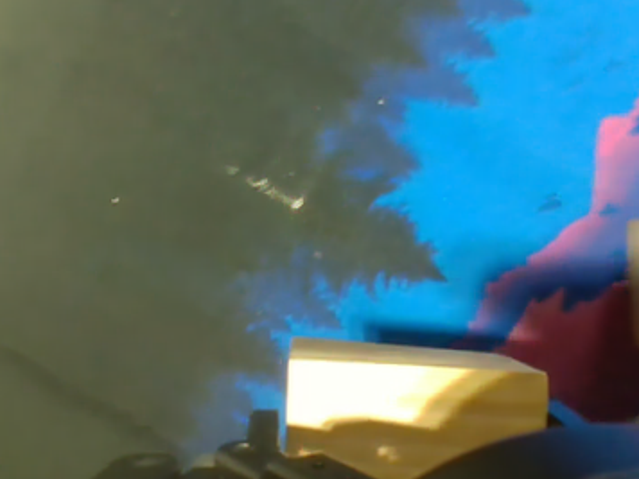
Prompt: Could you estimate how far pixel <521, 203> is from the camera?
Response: Approx. 41.1 centimeters

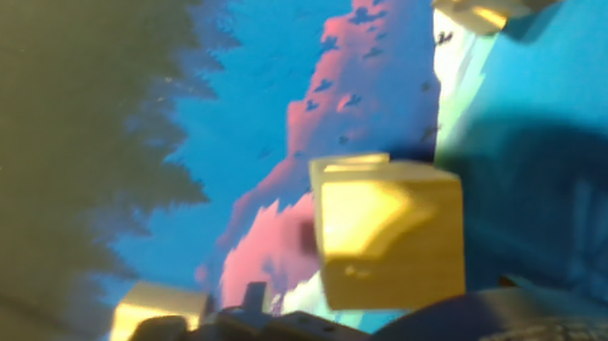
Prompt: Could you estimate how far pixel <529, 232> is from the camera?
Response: Approx. 48.4 centimeters

